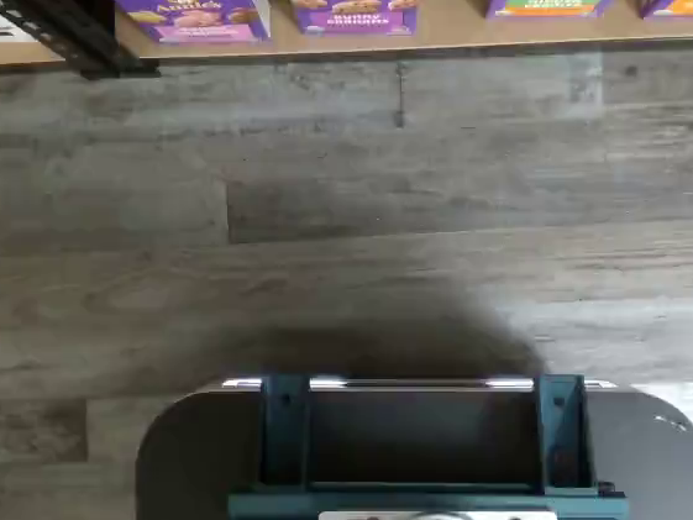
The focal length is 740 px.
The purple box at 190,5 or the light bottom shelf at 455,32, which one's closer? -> The purple box.
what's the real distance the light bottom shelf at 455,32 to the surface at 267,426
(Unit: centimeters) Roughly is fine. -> 55 cm.
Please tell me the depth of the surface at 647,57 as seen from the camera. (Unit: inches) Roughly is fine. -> 39 in.
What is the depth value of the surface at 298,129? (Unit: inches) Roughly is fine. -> 39 in.
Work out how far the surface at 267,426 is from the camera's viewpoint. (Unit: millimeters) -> 639 mm.
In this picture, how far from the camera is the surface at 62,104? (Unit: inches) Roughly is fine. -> 40 in.
